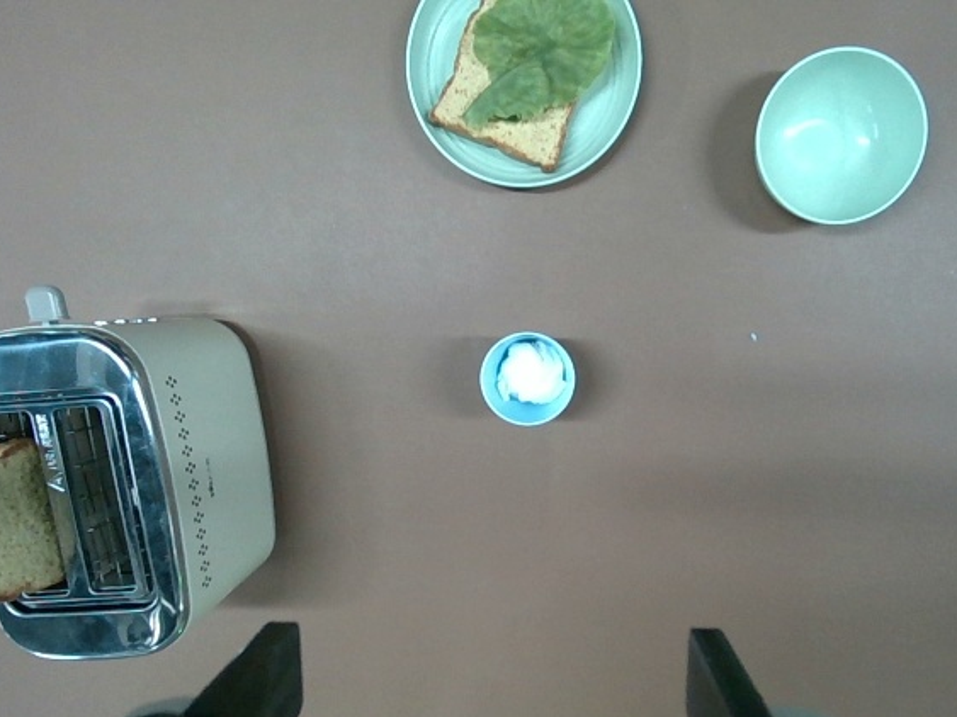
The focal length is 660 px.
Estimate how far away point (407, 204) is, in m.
0.599
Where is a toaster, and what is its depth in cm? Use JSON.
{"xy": [136, 408], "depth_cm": 45.9}
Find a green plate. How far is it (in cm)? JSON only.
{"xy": [602, 114], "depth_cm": 56.8}
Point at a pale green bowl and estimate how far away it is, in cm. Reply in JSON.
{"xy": [843, 119], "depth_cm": 55.6}
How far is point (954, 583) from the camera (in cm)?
64.3
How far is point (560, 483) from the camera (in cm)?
64.1
